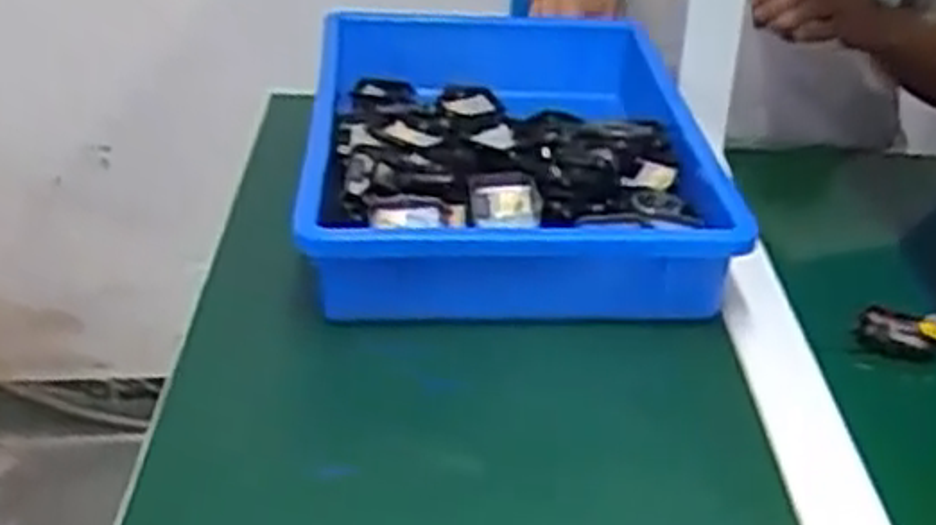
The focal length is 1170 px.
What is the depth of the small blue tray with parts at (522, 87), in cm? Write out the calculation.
Edges: (292, 218), (755, 218)
Real span ≈ 31.6 cm
Span in pixels = 755 - 292 = 463 px
Distance from the camera = focal length × real span / span in pixels = 1170 × 31.6 / 463 = 79.9 cm
